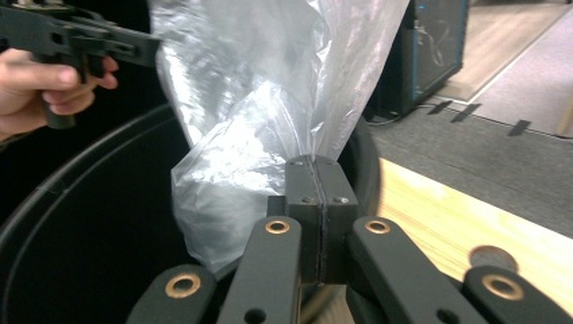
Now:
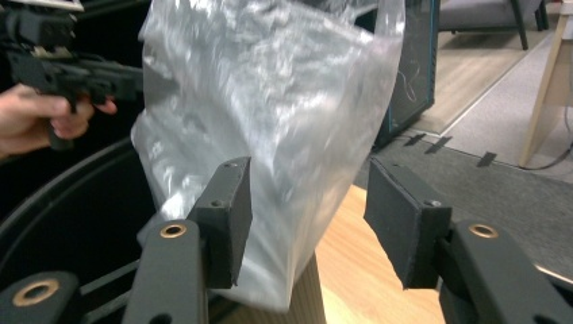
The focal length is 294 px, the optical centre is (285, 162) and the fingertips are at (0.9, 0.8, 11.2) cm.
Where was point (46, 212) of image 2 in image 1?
[62, 199]
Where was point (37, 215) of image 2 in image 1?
[52, 203]
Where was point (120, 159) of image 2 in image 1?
[139, 137]
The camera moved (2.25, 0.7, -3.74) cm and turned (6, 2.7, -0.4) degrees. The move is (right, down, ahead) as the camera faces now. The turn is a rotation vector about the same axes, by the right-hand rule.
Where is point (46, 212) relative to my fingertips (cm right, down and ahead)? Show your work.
Same point in image 1: (62, 199)
Lens distortion: small
Corrected for the turn = (62, 199) rotated by (-6, -2.7, 0.4) degrees = (34, 231)
Disparity in y = 231 - 212 = 19 px
Pixels from centre = 231 - 162 = 69 px
Depth = (focal length * move down - pixels from centre * move ahead) / disparity = (294 * 0.7 - 69 * (-3.74)) / 19 = (205.8 - (-258.06)) / 19 = 463.86 / 19 = 24.4 cm
Right of the camera ~ -20.0 cm
Down from the camera ~ 4.2 cm
Offset = (right, down, depth) - fingertips = (-20.0, 4.2, 24.4) - (0.9, 0.8, 11.2) = (-20.9, 3.4, 13.2) cm
If I closed now, would that point be between the fingertips? no
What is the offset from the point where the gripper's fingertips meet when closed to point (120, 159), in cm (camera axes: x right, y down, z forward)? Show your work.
Same point in image 1: (139, 137)
Lens distortion: small
Corrected for the turn = (139, 137) rotated by (-6, -2.7, 0.4) degrees = (122, 167)
Disparity in y = 167 - 159 = 8 px, too small to triangulate
Estimated depth ~ 31.0 cm
Right of the camera = (x - centre x) * depth / focal length = (120 - 285) * 31.0 / 294 = -17.4 cm
Down from the camera = (y - centre y) * depth / focal length = (159 - 162) * 31.0 / 294 = -0.3 cm
Offset = (right, down, depth) - fingertips = (-17.4, -0.3, 31.0) - (0.9, 0.8, 11.2) = (-18.3, -1.1, 19.8) cm
If I closed now, would that point be between the fingertips? no
